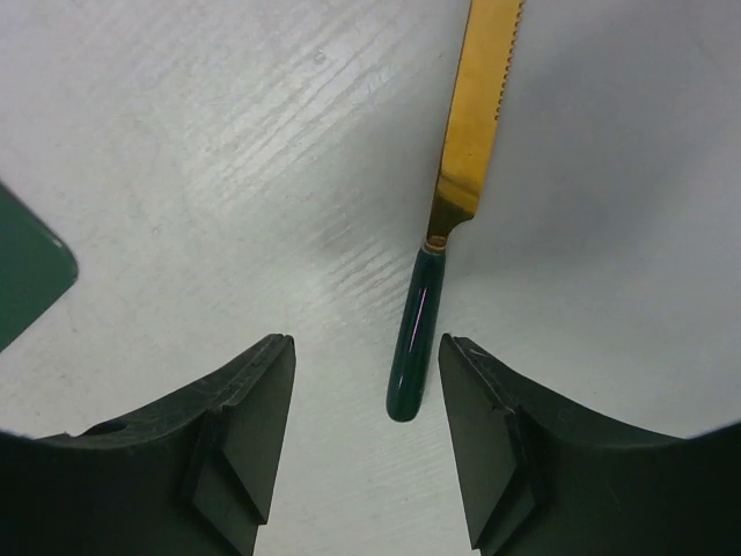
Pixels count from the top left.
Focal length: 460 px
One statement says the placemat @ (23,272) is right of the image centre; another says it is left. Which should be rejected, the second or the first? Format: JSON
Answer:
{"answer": "the first"}
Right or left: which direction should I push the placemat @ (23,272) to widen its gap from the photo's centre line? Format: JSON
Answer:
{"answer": "left"}
